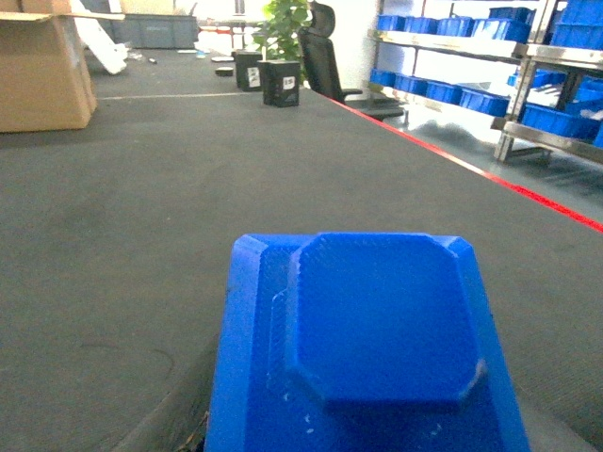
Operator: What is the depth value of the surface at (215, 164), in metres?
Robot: 0.776 metres
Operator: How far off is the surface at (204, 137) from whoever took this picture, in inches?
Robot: 36.3 inches
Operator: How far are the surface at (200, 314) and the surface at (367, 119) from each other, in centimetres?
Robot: 90.0 centimetres
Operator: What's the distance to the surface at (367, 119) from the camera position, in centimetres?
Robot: 113.4 centimetres
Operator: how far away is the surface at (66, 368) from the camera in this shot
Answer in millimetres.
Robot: 332 millimetres
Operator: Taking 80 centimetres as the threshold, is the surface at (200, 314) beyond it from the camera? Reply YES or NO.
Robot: NO
